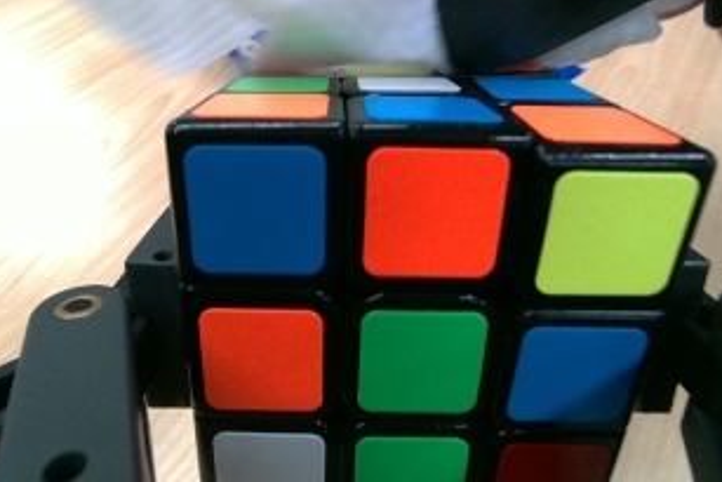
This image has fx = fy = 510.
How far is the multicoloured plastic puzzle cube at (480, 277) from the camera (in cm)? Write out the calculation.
Real size ≈ 6.4 cm
Opposite edges: (182, 277), (678, 277)
Size in the image = 678 - 182 = 496 px
Distance from the camera = focal length × real size / size in the image = 510 × 6.4 / 496 = 6.6 cm
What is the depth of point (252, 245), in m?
0.065
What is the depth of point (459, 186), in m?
0.060
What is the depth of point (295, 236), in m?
0.064
